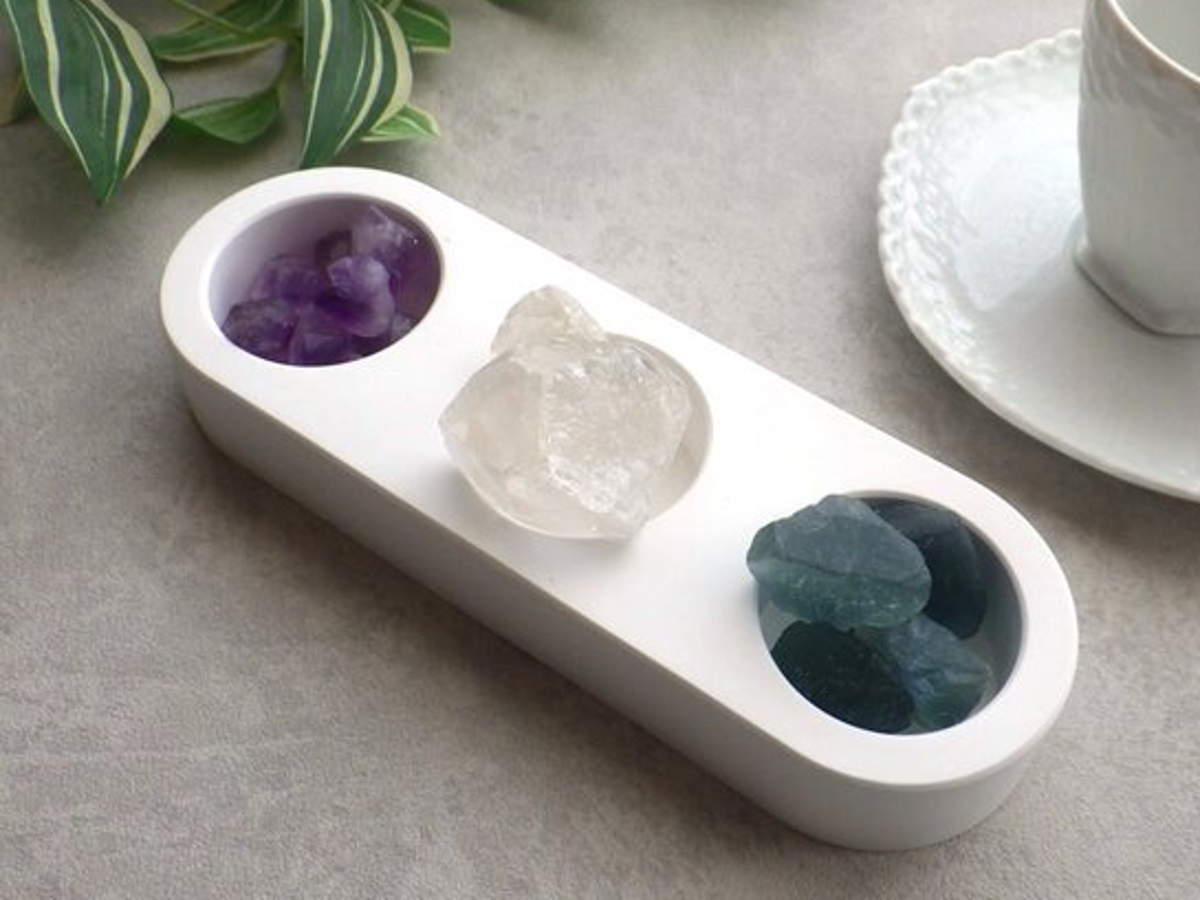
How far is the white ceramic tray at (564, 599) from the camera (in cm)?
26.5
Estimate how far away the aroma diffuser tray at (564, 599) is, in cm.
26.5
